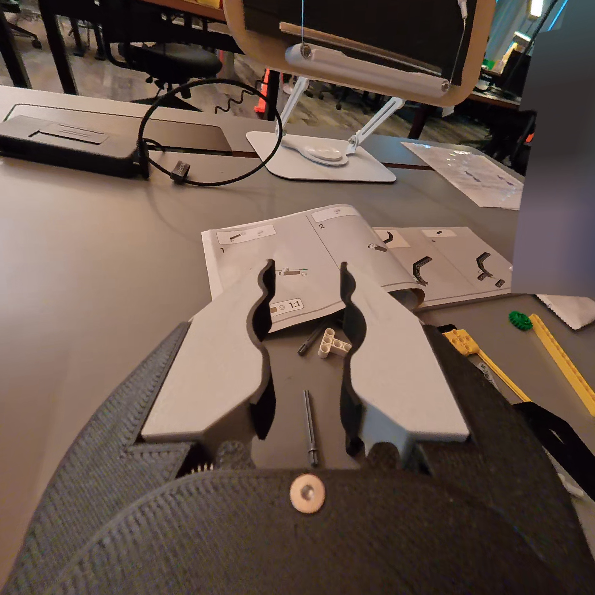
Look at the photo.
I need to know which is nearer the camera, point 364,324 or point 139,353.
Point 364,324.

Okay, the thin dark grey axle rod @ 309,425 versus the white tablet stand @ 319,155: which one's closer to the camera?
The thin dark grey axle rod.

need distance point 139,353 to point 364,324
~15.7 centimetres.

the depth at the black power brick @ 61,144?
~30.6 centimetres.

what depth is point 355,205 at
~39.1 centimetres.

Measure the straight-line distance from the black power brick @ 61,144 to the white tablet stand @ 319,155.
~32.0 centimetres.

